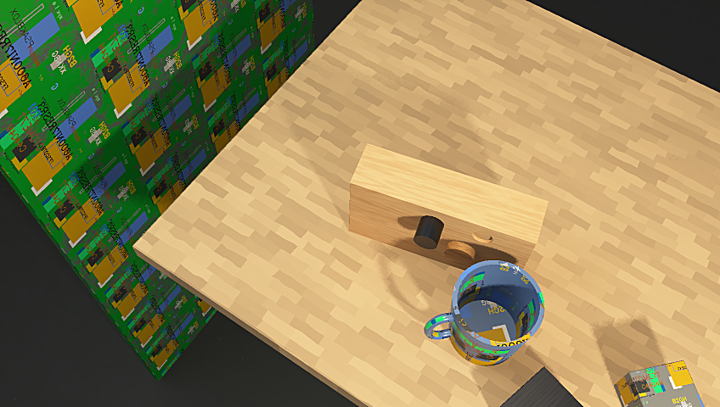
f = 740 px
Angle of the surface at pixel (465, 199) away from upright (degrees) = 90 degrees
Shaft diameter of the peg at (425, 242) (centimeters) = 3 centimetres
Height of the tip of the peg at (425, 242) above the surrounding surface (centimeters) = 3 centimetres
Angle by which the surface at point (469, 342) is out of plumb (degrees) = 5 degrees
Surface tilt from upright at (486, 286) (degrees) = 5 degrees
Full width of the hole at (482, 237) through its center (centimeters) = 2 centimetres
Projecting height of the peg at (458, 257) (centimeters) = 1 centimetre
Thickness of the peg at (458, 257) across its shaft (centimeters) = 3 centimetres
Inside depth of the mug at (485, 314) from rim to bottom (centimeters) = 8 centimetres
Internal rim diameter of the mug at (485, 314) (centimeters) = 9 centimetres
